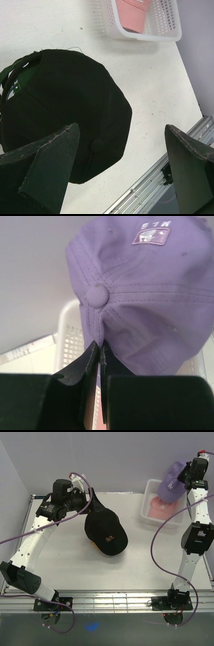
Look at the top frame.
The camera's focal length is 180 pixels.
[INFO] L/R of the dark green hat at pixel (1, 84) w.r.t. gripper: left
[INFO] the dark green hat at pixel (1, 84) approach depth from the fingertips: 3.6 inches
